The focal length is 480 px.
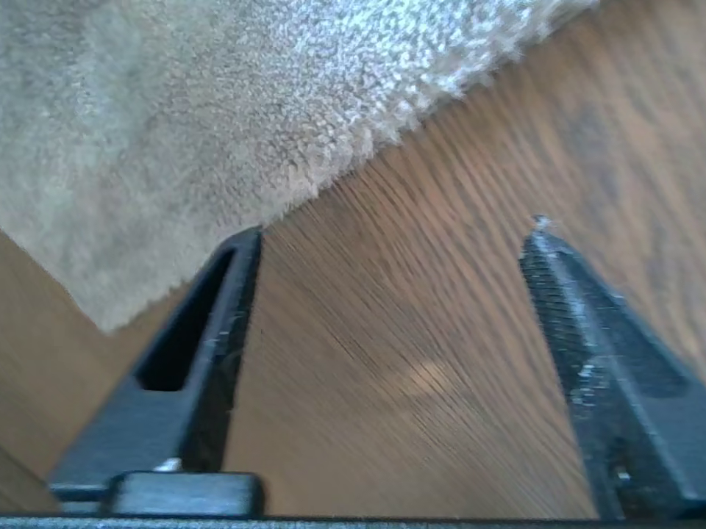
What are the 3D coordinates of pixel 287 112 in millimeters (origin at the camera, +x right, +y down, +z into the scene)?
(-29, -66, 208)

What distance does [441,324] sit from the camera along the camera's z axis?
0.256 m

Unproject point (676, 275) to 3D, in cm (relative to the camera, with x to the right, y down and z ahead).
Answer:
(13.5, 0.5, 19.6)

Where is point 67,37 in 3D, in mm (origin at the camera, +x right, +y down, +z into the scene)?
(-138, -110, 230)

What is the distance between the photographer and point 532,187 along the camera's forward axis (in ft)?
0.650

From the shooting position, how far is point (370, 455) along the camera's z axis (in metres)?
0.346

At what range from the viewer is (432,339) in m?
0.264

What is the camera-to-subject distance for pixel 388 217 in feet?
0.759

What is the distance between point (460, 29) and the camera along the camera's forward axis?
16.8 cm

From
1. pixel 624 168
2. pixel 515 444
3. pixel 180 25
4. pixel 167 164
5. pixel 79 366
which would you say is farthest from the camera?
pixel 79 366

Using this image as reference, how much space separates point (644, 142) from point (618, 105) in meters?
0.018

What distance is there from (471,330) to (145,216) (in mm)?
198

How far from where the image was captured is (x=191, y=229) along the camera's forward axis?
27.3cm

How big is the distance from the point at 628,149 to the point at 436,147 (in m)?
0.073

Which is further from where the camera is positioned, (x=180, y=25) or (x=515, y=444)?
(x=515, y=444)

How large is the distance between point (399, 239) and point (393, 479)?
0.682 ft

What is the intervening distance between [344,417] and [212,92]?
227mm

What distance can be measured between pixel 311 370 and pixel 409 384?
0.068m

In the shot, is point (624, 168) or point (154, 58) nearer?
point (624, 168)

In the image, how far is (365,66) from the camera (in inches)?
7.34

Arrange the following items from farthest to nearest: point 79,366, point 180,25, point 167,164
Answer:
point 79,366 → point 167,164 → point 180,25

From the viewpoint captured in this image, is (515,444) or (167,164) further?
(515,444)

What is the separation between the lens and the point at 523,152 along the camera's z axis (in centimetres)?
19.2
